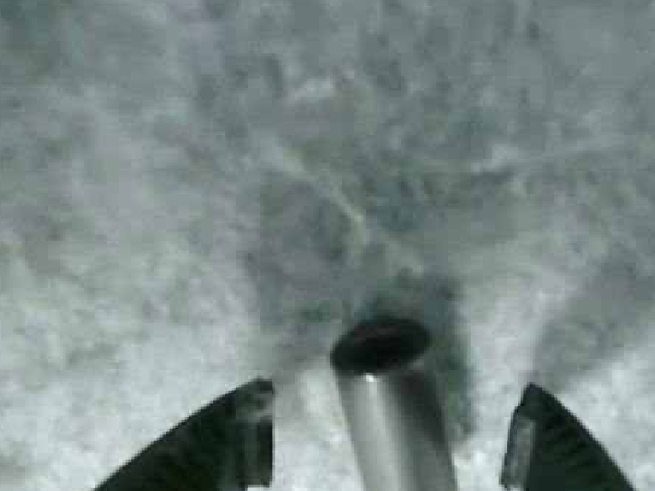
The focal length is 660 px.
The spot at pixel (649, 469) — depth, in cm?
13.1 centimetres

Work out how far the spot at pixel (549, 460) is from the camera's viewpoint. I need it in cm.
10.3 centimetres

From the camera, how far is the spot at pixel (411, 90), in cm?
10.3 centimetres

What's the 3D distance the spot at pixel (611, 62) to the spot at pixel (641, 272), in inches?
1.4 inches

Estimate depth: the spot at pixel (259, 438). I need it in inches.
4.2 inches

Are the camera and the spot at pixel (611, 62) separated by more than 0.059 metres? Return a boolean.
true

